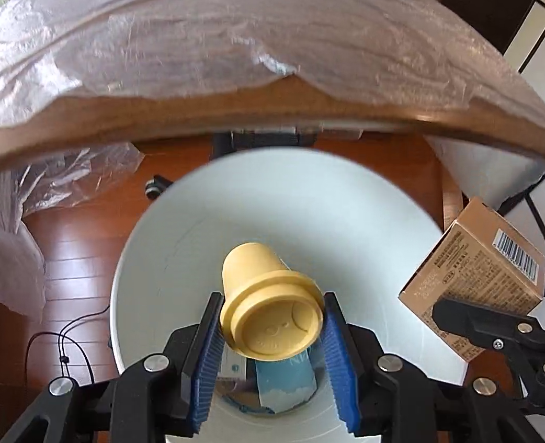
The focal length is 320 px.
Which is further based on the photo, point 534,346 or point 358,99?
point 358,99

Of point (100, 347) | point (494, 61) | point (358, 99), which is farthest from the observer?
point (100, 347)

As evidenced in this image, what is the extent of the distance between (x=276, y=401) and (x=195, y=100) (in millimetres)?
325

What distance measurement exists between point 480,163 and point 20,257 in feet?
2.362

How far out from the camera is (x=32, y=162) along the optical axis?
129 millimetres

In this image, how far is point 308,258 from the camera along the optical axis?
35.6cm

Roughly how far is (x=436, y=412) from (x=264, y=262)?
3.03 inches

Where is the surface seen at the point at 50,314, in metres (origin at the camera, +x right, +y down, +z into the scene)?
(-0.682, 0.282, 0.790)

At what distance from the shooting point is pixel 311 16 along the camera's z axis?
235 millimetres

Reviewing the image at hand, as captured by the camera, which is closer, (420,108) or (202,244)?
(420,108)

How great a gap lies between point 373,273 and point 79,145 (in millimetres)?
283

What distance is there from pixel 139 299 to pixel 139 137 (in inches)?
4.95

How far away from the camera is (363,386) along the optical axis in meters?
0.071

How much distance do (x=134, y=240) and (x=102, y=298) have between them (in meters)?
0.781

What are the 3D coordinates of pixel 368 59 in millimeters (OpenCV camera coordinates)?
(70, -118, 205)

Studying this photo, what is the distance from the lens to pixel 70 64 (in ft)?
0.519

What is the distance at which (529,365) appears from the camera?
0.309 ft

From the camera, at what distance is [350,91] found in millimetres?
175

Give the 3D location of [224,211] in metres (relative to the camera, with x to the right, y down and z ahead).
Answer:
(-0.042, -0.009, 0.283)

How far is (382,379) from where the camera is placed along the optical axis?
0.233ft

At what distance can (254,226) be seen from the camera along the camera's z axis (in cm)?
31.2

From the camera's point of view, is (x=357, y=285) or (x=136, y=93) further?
(x=357, y=285)

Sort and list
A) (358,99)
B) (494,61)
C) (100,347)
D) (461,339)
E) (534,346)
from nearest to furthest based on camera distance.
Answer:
(534,346) → (461,339) → (358,99) → (494,61) → (100,347)
